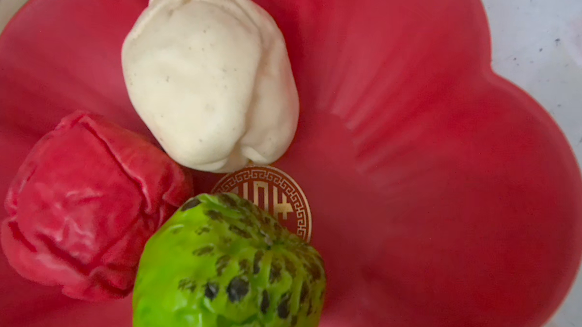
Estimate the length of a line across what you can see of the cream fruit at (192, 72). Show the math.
Actual size ≈ 6.2 cm
Edge pixels: (126, 88), (287, 50)
Apparent size = √((287 − 126)² + (88 − 50)²) = 165 px
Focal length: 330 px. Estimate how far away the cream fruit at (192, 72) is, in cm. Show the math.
Distance = focal length × actual size / apparent size = 330 × 6.2 / 165 = 12.4 cm
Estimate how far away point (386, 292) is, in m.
0.159
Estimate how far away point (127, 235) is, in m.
0.122
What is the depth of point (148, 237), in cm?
12.7
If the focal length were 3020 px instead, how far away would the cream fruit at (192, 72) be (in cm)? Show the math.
Distance = focal length × actual size / apparent size = 3020 × 6.2 / 165 = 113.5 cm
